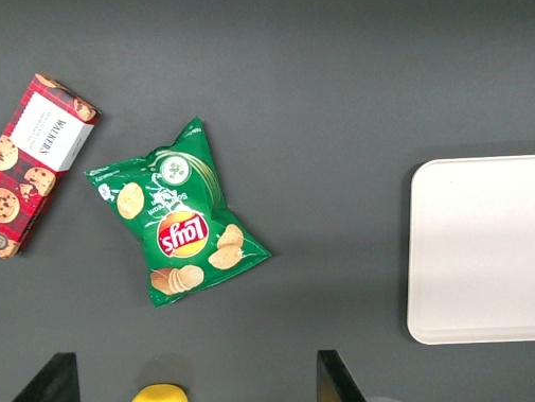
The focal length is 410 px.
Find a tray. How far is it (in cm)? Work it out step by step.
Position in the image: (483, 284)
Edges: (483, 158), (483, 342)
Apparent size = 342 - 158 = 184 px
Real size: about 25.6 cm
Depth = focal length * real size / apparent size = 410 * 25.6 / 184 = 57.0 cm
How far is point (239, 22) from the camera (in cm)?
50.2
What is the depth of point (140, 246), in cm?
55.7
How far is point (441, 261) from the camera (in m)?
0.555
